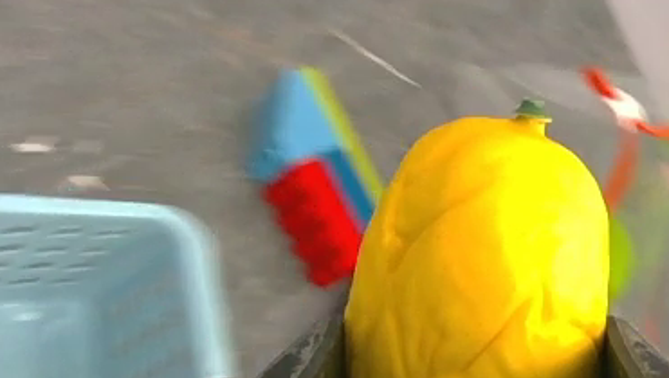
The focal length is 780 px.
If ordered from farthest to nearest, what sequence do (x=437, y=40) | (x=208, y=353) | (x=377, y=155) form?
1. (x=437, y=40)
2. (x=377, y=155)
3. (x=208, y=353)

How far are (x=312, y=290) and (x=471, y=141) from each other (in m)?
0.30

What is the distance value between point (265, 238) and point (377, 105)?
0.14 meters

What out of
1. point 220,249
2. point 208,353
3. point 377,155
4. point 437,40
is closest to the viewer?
point 208,353

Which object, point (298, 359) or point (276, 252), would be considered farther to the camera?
point (276, 252)

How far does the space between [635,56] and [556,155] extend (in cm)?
70.4

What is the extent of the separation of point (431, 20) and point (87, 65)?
26.9cm

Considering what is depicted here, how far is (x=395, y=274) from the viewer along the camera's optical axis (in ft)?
0.42

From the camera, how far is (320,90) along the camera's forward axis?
0.44 m

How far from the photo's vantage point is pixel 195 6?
1.494 ft

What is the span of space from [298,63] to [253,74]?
0.04 m

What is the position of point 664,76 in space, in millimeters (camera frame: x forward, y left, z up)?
(784, -348, 121)

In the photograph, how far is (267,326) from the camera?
15.60 inches

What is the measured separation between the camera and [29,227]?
0.906 feet

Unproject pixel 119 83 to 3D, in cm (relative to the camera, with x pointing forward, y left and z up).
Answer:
(40.7, 10.1, 5.0)

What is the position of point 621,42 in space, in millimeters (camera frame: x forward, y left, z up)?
(758, -288, 150)

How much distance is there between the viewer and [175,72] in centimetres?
42.9

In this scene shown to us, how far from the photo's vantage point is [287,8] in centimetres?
49.7

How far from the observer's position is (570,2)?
2.380 feet

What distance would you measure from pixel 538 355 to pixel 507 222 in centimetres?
2.2

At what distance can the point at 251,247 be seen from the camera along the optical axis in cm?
41.0

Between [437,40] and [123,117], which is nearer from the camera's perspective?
[123,117]

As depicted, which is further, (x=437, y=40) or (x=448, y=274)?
(x=437, y=40)
